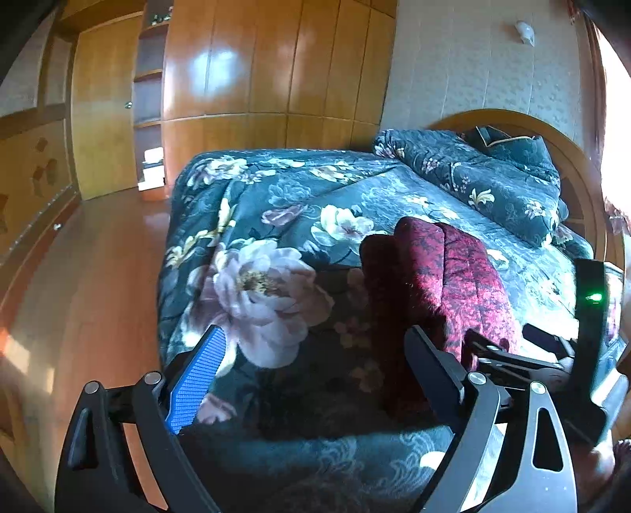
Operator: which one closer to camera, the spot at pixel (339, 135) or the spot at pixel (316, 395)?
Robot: Of the spot at pixel (316, 395) and the spot at pixel (339, 135), the one nearer the lens is the spot at pixel (316, 395).
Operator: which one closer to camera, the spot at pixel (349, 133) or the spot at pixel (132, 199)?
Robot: Of the spot at pixel (132, 199) and the spot at pixel (349, 133), the one nearer the lens is the spot at pixel (132, 199).
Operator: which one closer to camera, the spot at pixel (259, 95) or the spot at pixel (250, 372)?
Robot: Of the spot at pixel (250, 372) and the spot at pixel (259, 95), the one nearer the lens is the spot at pixel (250, 372).
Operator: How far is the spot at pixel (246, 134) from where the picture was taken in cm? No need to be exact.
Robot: Measured from the camera, the spot at pixel (246, 134) is 180 cm away.
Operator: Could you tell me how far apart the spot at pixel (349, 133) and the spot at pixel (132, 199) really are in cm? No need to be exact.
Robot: Going straight from the spot at pixel (349, 133) to the spot at pixel (132, 199) covers 226 cm.
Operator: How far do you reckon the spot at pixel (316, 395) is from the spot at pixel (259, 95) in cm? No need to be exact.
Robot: From the spot at pixel (316, 395) to the spot at pixel (259, 95) it is 213 cm.
